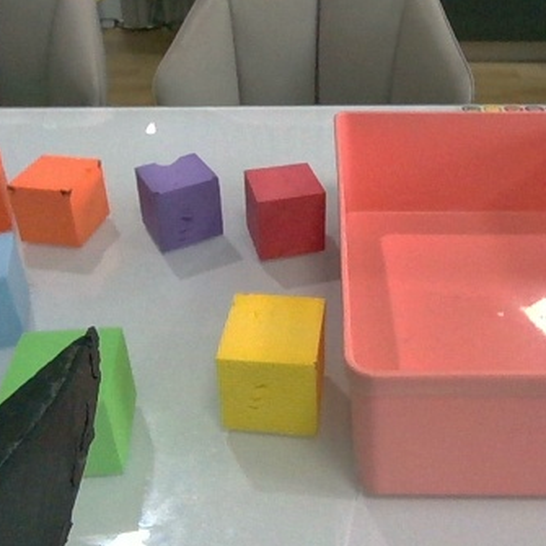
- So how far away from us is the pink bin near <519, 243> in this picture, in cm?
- about 58.1 centimeters
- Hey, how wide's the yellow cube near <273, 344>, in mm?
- about 62 millimeters
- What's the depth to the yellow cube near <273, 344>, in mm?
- about 385 millimeters
